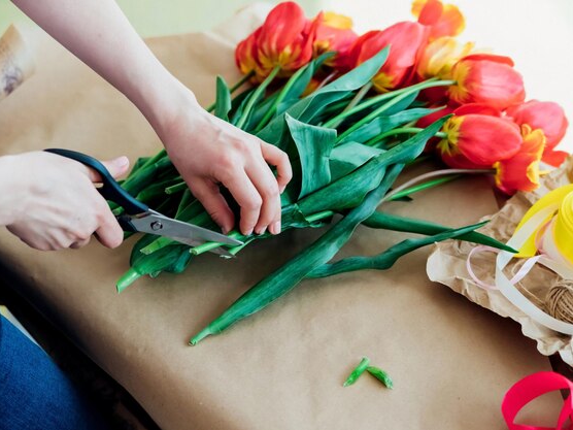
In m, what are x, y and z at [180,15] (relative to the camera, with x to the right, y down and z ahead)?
(-0.31, -0.59, 1.81)

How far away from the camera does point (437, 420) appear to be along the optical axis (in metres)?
0.56

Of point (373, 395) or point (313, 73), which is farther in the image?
point (313, 73)

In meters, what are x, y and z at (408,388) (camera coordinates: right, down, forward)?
(0.12, 0.16, 0.58)

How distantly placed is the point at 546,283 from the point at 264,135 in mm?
347

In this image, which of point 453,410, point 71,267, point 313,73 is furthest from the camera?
point 313,73

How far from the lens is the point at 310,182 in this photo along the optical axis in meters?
0.67

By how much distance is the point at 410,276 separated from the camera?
68cm

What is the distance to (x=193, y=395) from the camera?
1.97ft

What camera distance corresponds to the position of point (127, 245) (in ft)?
2.40

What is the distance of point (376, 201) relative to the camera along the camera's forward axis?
0.70 m

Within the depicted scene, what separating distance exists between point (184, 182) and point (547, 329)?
16.1 inches

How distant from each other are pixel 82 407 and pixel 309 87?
20.0 inches

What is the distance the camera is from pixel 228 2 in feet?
5.93

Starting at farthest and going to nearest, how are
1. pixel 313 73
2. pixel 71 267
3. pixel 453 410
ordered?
pixel 313 73 → pixel 71 267 → pixel 453 410

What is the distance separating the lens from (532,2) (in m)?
1.51

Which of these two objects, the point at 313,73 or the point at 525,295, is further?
the point at 313,73

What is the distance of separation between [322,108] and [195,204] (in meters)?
0.20

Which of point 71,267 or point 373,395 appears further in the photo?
point 71,267

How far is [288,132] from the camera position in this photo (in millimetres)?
685

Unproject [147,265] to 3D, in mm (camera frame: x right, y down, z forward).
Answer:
(-147, 54, 652)

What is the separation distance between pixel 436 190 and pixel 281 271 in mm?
256

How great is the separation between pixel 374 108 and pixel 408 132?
2.3 inches
